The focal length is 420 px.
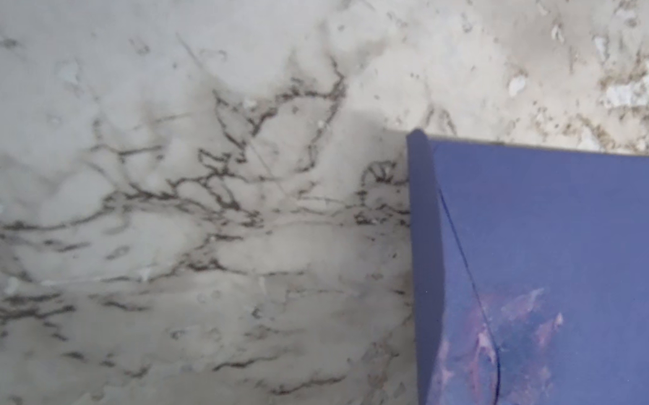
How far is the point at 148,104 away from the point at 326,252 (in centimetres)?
5.0

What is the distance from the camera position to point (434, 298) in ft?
0.320

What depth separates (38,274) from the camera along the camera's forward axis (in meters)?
0.102

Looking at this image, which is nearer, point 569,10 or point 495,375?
point 495,375

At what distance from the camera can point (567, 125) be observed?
117 mm

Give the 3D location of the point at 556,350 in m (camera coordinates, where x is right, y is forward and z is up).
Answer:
(0.061, 0.097, -0.036)

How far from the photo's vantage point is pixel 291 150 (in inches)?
4.30

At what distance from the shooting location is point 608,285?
0.102 metres

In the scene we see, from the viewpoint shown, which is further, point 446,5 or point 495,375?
point 446,5

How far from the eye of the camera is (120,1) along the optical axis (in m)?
0.111

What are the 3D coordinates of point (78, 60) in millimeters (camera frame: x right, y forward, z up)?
(-51, 109, 27)

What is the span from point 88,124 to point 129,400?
5.7 cm

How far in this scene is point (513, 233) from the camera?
0.328ft

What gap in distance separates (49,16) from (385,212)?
82 mm

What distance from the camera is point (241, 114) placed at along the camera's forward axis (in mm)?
110

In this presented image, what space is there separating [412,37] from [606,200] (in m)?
0.069

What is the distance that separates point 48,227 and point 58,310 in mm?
17

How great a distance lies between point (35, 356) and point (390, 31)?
10.8 centimetres

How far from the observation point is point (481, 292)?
97 millimetres

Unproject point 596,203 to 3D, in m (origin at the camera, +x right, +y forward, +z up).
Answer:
(0.077, 0.106, 0.001)

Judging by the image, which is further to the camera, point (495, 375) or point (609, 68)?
point (609, 68)
